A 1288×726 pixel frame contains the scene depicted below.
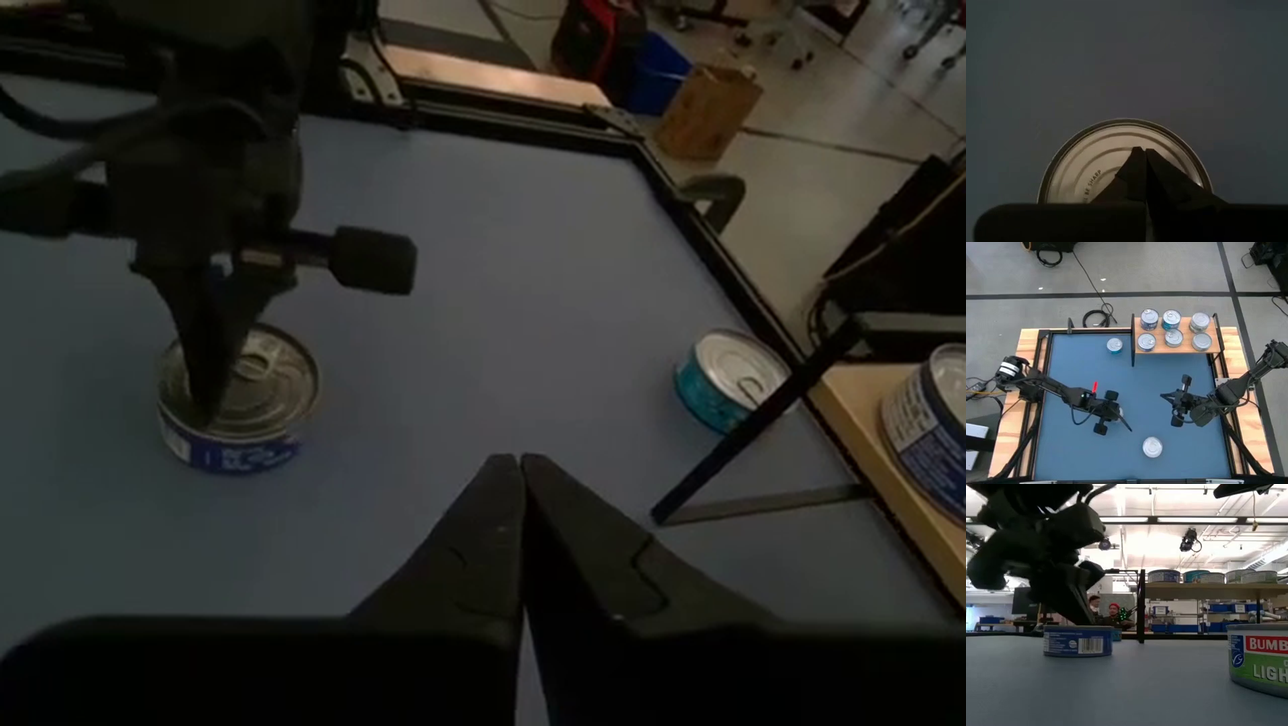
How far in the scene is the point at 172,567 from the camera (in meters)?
0.297

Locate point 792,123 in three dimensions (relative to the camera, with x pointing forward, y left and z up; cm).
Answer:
(361.6, -166.0, 128.5)

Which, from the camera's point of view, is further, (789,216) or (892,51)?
(892,51)

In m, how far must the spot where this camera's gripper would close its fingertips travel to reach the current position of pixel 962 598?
0.240

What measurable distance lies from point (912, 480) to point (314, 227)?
402 mm

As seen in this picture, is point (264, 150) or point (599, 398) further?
point (599, 398)

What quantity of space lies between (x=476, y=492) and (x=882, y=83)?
18.570 feet

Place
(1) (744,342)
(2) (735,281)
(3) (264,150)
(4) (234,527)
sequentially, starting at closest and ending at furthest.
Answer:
1. (3) (264,150)
2. (4) (234,527)
3. (1) (744,342)
4. (2) (735,281)

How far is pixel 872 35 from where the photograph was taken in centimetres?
492.9

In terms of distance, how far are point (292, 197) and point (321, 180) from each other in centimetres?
25.1

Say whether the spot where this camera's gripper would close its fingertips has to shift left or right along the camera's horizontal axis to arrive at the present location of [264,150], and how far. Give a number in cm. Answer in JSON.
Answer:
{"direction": "left", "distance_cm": 9.5}

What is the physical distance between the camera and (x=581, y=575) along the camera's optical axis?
68mm

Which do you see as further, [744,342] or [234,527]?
[744,342]

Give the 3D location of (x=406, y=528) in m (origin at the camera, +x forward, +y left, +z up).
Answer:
(0.351, 0.041, -0.089)

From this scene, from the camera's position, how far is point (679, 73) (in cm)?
296.4

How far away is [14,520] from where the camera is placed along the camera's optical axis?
0.286 metres

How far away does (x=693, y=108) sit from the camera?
2820 mm

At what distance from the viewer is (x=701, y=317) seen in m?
0.584

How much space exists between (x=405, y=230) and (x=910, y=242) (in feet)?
7.296

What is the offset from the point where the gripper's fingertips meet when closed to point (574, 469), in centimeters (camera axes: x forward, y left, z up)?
(31.0, -5.2, -4.8)

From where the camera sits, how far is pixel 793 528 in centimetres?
44.8

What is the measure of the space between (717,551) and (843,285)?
7.632ft

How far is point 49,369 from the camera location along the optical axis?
341mm

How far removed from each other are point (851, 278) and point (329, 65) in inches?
90.36

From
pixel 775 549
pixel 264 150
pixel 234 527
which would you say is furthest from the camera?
pixel 775 549

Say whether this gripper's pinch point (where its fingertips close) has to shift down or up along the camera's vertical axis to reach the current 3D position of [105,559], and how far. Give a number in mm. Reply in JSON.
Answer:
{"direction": "down", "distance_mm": 70}

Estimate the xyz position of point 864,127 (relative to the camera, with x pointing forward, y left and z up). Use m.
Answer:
(3.975, -2.247, 1.385)
